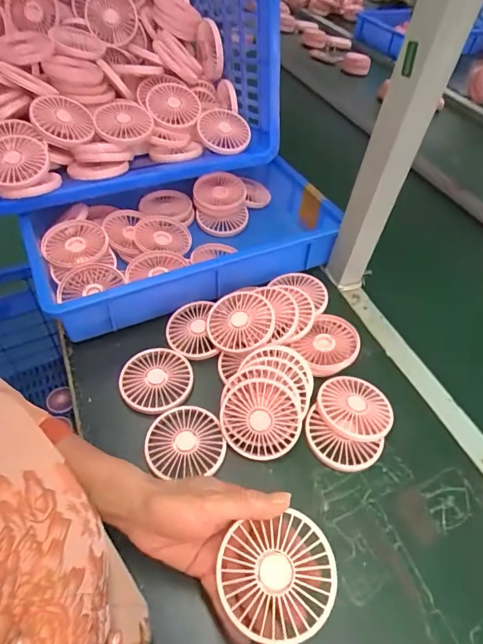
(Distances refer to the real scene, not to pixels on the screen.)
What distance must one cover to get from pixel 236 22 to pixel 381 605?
2.734ft

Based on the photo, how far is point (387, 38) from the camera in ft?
4.370

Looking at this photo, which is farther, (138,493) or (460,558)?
(460,558)

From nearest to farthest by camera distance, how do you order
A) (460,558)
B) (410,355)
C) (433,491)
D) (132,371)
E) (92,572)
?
(92,572), (460,558), (433,491), (132,371), (410,355)

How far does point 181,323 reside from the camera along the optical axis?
53.8 centimetres

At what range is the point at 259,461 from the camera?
0.441 meters

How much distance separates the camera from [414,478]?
0.439m

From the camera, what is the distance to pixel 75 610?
0.220m

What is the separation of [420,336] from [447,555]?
15.28 inches

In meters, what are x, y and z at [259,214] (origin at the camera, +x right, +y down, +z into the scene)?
(0.035, -0.207, 0.775)

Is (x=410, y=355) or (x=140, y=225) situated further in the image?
(x=140, y=225)

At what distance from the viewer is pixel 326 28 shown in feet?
4.941

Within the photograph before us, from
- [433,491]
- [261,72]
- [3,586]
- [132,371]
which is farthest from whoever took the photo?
[261,72]

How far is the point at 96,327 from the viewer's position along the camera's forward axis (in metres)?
0.515

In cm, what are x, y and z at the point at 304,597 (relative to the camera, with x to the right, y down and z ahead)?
(4.5, 19.8, 29.0)

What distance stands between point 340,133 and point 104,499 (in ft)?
3.753

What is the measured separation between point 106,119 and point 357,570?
65.6 cm

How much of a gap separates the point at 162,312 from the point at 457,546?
1.399ft

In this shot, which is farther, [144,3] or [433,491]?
[144,3]

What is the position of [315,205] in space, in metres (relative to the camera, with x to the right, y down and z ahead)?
(0.119, -0.188, 0.656)

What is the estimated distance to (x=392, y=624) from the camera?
0.359 meters

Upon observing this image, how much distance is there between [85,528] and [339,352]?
1.159 ft

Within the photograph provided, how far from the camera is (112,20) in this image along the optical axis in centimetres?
70.9
